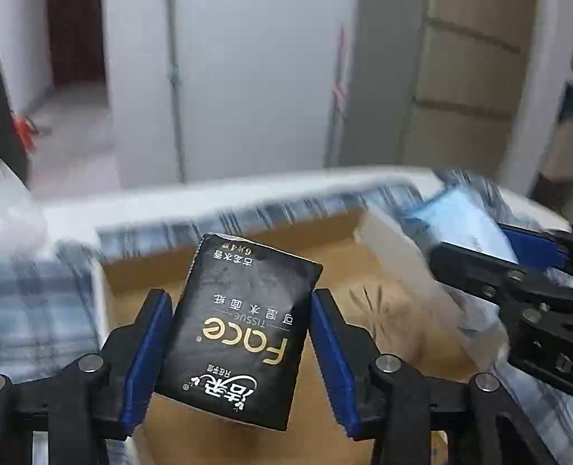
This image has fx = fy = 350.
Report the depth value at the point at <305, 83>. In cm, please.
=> Roughly 129.6 cm.
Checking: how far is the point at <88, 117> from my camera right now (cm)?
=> Roughly 248.8 cm.
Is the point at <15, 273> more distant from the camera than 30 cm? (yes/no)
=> No.
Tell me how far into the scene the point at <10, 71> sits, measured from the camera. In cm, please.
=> Roughly 201.0 cm.
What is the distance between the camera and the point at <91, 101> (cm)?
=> Roughly 279.7 cm.
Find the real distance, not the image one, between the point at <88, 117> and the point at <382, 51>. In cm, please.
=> Roughly 251.6 cm.
